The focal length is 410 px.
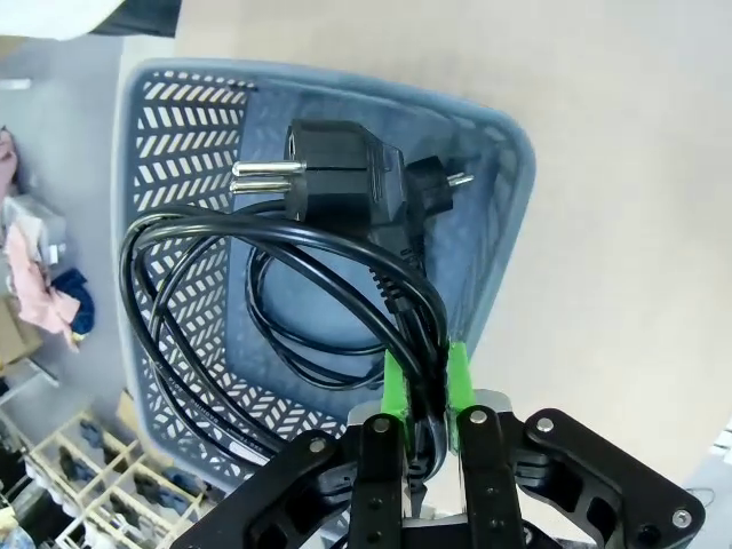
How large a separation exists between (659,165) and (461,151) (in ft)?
0.472

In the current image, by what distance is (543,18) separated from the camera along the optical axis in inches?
8.69

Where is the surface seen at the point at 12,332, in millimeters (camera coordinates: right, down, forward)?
(-2366, 343, 2009)

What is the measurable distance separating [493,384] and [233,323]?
0.244m

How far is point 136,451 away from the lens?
213.6 centimetres

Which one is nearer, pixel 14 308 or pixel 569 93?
pixel 569 93

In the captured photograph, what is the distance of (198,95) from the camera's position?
24.7 cm

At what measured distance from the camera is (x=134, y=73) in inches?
7.34

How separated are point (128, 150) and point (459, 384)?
0.731 feet

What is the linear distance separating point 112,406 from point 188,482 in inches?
25.76

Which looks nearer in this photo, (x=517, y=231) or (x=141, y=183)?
(x=517, y=231)

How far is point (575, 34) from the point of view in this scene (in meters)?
0.218

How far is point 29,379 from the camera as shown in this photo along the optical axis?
2.423 meters

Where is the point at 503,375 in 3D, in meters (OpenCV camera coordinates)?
(0.112, 0.078, 0.321)

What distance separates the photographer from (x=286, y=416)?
0.373 meters

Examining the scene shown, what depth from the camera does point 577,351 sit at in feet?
0.966

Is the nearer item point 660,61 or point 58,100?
point 660,61
